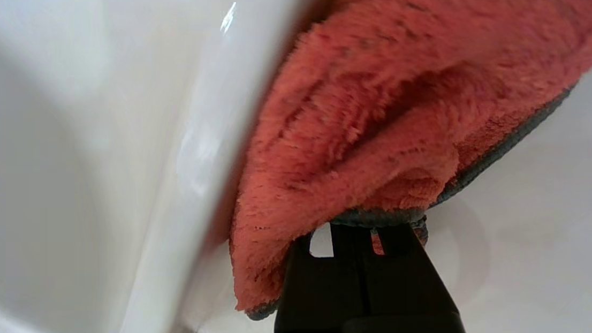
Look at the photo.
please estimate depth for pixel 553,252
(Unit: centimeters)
11.8 centimeters

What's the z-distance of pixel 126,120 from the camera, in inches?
7.4 inches

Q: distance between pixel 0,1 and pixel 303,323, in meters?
0.246 meters

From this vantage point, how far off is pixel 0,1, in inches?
7.9 inches

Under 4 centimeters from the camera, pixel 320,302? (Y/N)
N

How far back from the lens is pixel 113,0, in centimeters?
16.8 centimeters

